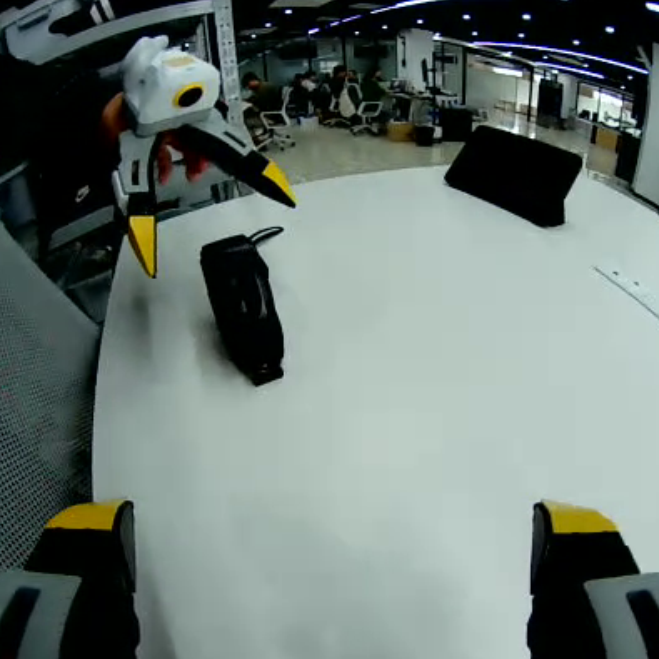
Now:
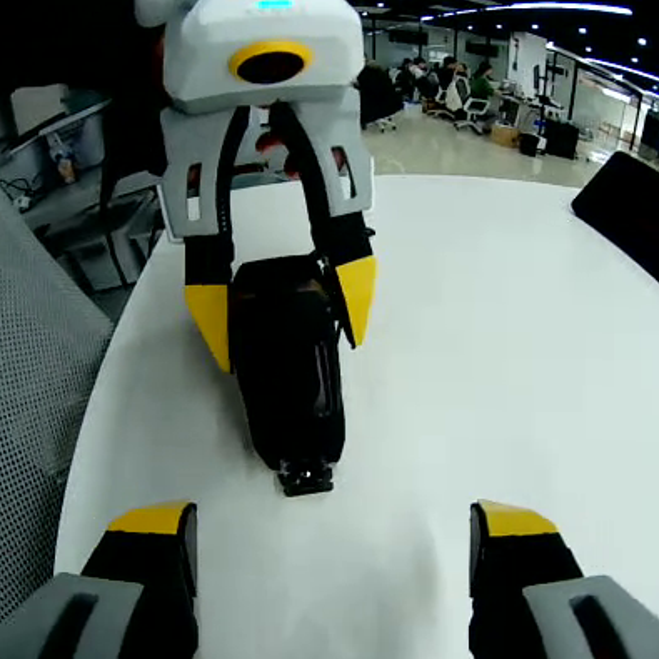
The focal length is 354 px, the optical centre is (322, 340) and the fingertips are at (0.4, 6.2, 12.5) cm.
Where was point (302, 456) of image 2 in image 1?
[260, 359]
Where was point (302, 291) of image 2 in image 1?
[239, 249]
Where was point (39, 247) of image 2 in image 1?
[35, 269]
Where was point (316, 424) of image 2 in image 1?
[262, 330]
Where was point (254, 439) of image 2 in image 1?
[225, 347]
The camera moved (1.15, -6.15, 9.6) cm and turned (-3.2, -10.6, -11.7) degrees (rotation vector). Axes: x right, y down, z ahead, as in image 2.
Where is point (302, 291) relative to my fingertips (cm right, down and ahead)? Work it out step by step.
In image 1: (239, 249)
Lens distortion: too large to triangulate
Depth by eye: about 14.2 cm
Right of the camera = (x - centre x) * depth / focal length = (302 - 322) * 14.2 / 354 = -0.8 cm
Down from the camera = (y - centre y) * depth / focal length = (291 - 340) * 14.2 / 354 = -2.0 cm
From the fingertips = (right, down, depth) - fingertips = (-0.8, -2.0, 14.2) - (0.4, 6.2, 12.5) = (-1.2, -8.2, 1.7) cm
If I closed now, would that point be between the fingertips? no
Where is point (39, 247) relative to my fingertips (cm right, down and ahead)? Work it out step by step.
In image 1: (35, 269)
Lens distortion: large, but it mostly cancels out here
Without the rotation = (35, 269) rotated by (3.2, 10.6, 11.7) degrees = (146, 212)
Parallax in x = 146 - 39 = 107 px
Pixels from centre = 146 - 322 = -176 px
Depth = (focal length * move right - pixels from centre * move ahead) / parallax = (354 * 1.15 - (-176) * 9.6) / 107 = (407.1 - (-1689.6)) / 107 = 2096.7 / 107 = 19.6 cm
Right of the camera: about -21.2 cm
Down from the camera: about -7.0 cm
From the fingertips = (right, down, depth) - fingertips = (-21.2, -7.0, 19.6) - (0.4, 6.2, 12.5) = (-21.6, -13.2, 7.1) cm
If I closed now, would that point be between the fingertips? no
